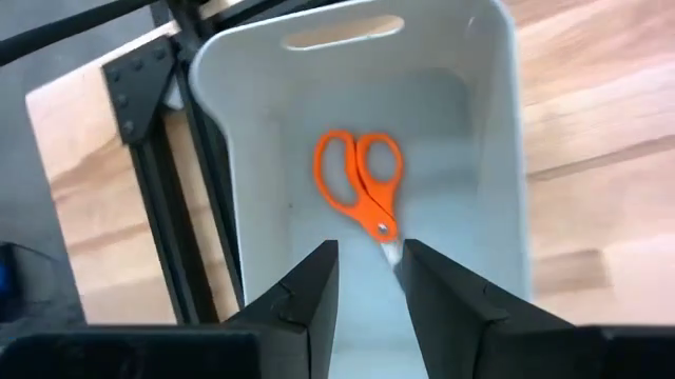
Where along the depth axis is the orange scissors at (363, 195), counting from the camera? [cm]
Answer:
Around 21.8 centimetres.
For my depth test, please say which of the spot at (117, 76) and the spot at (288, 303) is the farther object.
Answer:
The spot at (117, 76).
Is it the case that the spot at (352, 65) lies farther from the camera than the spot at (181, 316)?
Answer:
No
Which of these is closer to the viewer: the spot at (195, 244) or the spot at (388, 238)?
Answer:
The spot at (388, 238) is in front.
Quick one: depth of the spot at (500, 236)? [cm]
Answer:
The spot at (500, 236) sits about 20.0 centimetres away.
